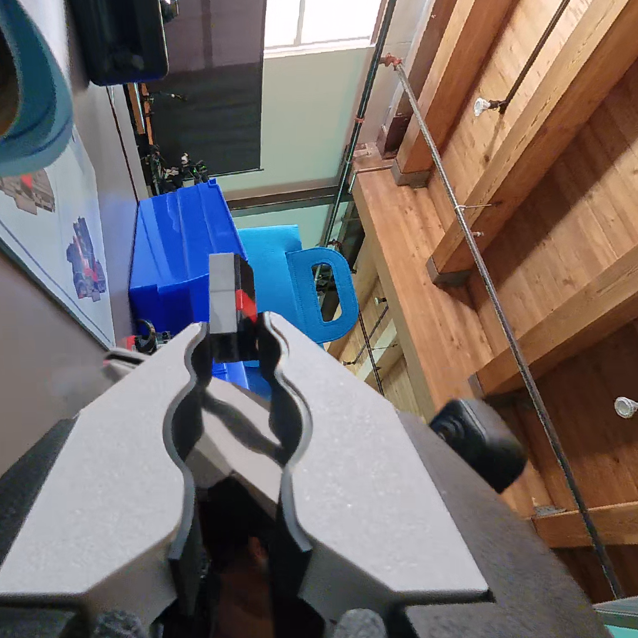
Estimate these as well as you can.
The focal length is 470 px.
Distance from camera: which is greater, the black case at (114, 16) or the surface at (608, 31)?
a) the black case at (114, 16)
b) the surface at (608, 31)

b

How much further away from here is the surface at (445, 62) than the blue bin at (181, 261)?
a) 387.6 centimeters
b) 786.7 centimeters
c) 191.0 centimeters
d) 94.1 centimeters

a

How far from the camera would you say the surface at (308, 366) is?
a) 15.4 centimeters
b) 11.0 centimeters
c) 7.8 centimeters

b

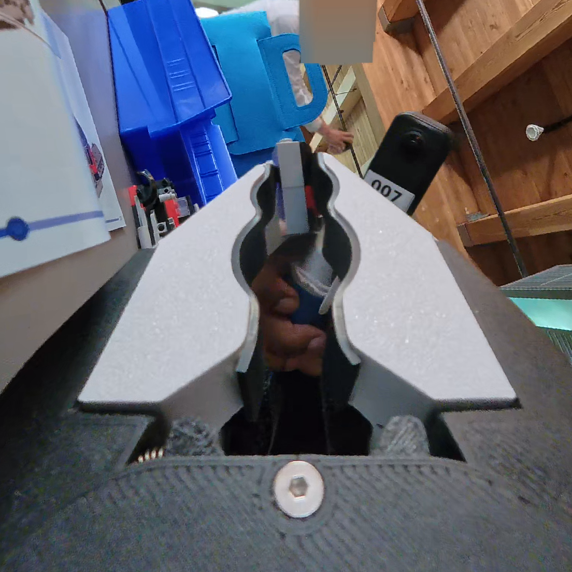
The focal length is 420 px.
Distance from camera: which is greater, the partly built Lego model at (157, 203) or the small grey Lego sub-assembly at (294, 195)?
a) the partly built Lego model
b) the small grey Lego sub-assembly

a

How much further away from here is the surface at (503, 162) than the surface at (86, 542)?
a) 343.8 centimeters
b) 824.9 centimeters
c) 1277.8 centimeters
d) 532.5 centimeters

a

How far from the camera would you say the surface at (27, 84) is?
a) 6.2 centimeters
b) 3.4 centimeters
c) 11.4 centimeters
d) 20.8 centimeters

a

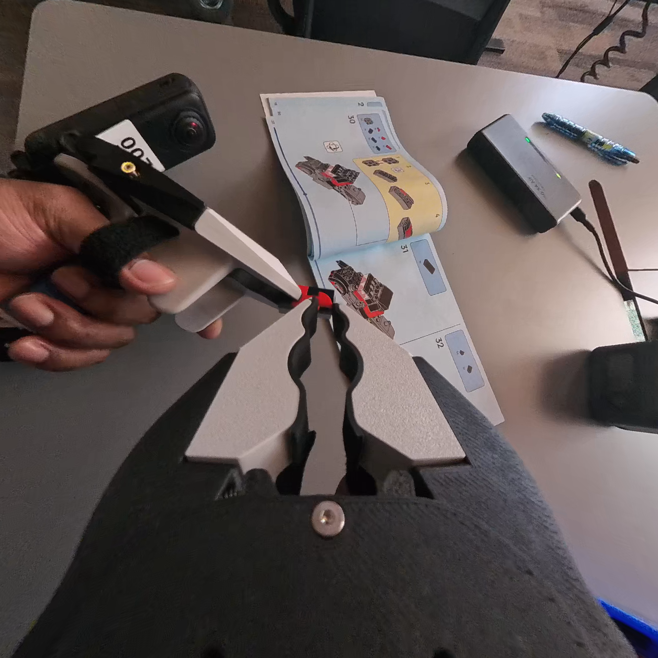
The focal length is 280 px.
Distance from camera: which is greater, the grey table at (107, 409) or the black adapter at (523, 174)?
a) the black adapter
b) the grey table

a

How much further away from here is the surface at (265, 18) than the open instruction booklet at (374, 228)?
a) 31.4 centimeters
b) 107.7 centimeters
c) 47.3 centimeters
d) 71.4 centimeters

b

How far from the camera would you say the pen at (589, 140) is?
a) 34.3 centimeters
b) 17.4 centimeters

a

